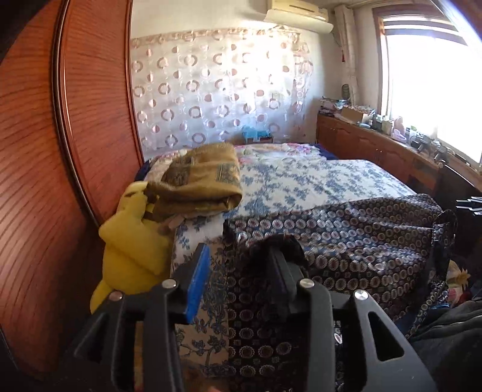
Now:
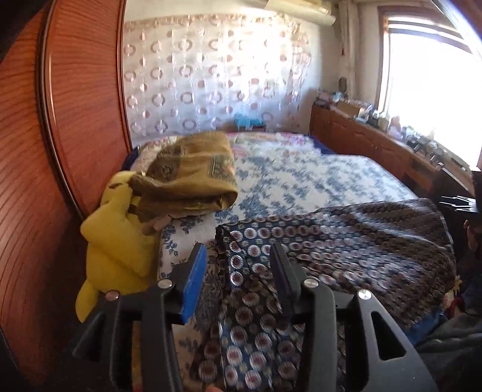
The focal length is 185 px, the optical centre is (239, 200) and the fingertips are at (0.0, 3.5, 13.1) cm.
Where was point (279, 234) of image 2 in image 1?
[279, 226]
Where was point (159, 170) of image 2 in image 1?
[172, 177]
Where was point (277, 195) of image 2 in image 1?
[279, 197]
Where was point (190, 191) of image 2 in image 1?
[200, 194]
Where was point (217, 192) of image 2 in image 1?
[223, 194]
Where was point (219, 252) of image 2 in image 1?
[226, 245]
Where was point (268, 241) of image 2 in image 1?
[270, 230]
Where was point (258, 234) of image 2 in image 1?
[260, 224]
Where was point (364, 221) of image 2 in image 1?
[359, 216]
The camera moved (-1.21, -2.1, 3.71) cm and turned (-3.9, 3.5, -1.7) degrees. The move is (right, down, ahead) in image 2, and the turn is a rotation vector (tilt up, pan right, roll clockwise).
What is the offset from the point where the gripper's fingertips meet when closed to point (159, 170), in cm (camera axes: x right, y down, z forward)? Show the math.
Match in image 1: (172, 177)
Lens distortion: small
With the camera's turn undone = (172, 177) rotated by (3.9, -3.5, 1.7) degrees = (159, 161)
Shift in y = 161 - 170 = -9 px, too small to triangulate
Depth by eye ≈ 31.8 cm
Right of the camera ≈ -14.9 cm
Down from the camera ≈ -5.5 cm
Offset = (right, down, depth) - fingertips = (-14.9, -5.5, 31.8) - (0.0, 3.5, 13.1) = (-14.9, -9.0, 18.7) cm
Between the fingers? no
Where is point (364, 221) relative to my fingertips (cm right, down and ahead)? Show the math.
Match in image 1: (359, 216)
Lens distortion: too large to triangulate
Depth by eye ≈ 27.0 cm
Right of the camera ≈ 22.0 cm
Down from the camera ≈ 3.7 cm
Offset = (right, down, depth) - fingertips = (22.0, 3.7, 27.0) - (0.0, 3.5, 13.1) = (22.0, 0.2, 13.9) cm
Between the fingers? no
